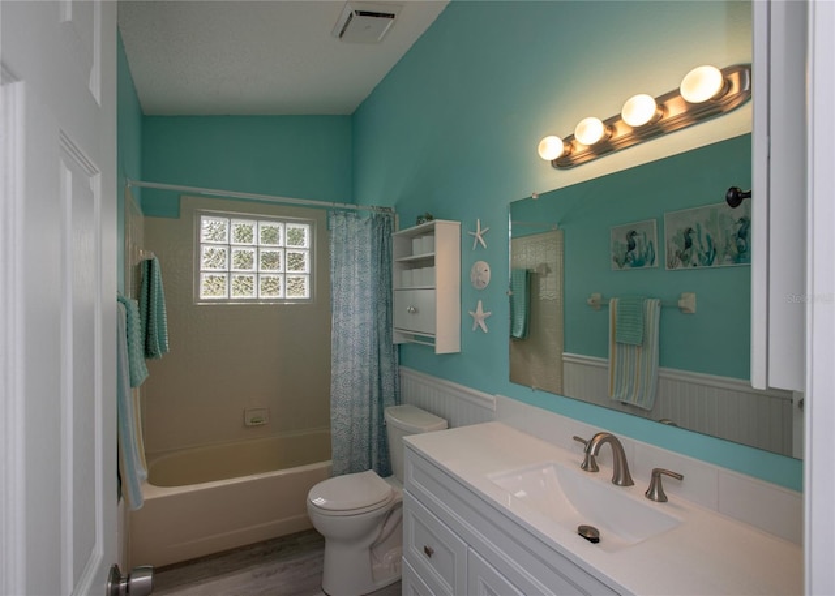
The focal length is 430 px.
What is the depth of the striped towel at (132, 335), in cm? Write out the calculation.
Opposite edges: (126, 297), (140, 386)
True span ≈ 31.8 cm
Apparent span = sqrt((140 - 126)^2 + (386 - 297)^2) = 90 px
Depth = focal length * true span / apparent span = 430 * 31.8 / 90 = 151.9 cm
